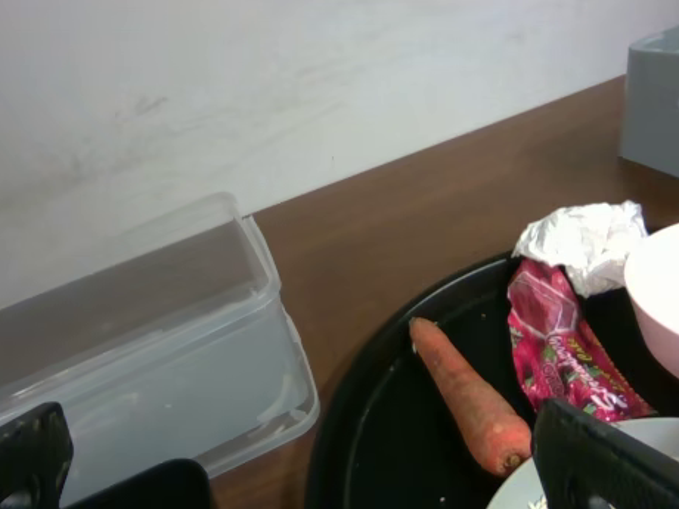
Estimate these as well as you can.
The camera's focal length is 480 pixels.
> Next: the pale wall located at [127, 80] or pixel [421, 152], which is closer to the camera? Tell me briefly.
Closer: the pale wall located at [127, 80]
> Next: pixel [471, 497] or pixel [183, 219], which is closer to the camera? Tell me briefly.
Closer: pixel [471, 497]
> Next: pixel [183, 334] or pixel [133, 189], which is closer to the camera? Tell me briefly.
Closer: pixel [183, 334]
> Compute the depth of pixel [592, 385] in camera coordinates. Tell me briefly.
About 0.266 m from the camera.
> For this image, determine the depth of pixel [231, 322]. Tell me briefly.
0.251 m from the camera.
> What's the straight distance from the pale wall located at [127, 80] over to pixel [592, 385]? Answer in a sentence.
I'd say 0.527 m.
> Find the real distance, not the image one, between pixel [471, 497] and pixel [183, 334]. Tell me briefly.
Roughly 0.168 m.
